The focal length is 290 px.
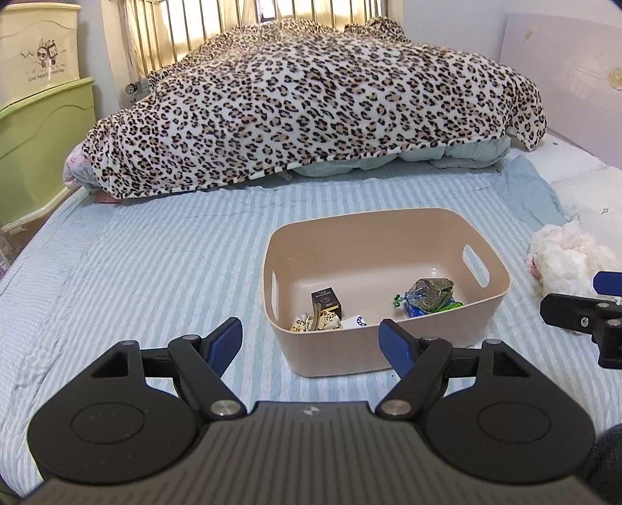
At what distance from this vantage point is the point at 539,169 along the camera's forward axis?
0.636 m

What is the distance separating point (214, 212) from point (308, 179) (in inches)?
10.51

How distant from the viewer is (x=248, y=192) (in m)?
0.727

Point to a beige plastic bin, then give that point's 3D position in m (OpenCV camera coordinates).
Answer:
[389,225], at (0.121, -0.041, 0.441)

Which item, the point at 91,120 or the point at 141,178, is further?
the point at 91,120

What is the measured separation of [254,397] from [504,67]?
98.5 centimetres

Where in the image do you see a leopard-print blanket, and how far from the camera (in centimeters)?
(311, 101), 62.6 centimeters

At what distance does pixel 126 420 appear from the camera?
0.047 meters

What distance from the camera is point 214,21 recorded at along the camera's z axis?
137.5cm

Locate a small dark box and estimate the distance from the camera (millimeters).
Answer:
(325, 301), 411 millimeters

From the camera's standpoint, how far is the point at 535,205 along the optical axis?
583 millimetres

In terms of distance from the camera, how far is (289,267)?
0.451 m

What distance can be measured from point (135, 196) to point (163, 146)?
0.581ft

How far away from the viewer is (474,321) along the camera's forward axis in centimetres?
29.5

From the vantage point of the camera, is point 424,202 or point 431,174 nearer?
point 424,202

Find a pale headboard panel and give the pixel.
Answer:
(564, 70)

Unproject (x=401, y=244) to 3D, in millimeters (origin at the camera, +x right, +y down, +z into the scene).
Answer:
(147, -13, 459)

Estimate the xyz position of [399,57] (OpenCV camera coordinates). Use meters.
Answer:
(0.233, -0.515, 0.617)

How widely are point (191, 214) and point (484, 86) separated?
2.771 feet

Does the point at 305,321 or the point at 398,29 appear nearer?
the point at 305,321

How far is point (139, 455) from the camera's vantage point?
38 mm
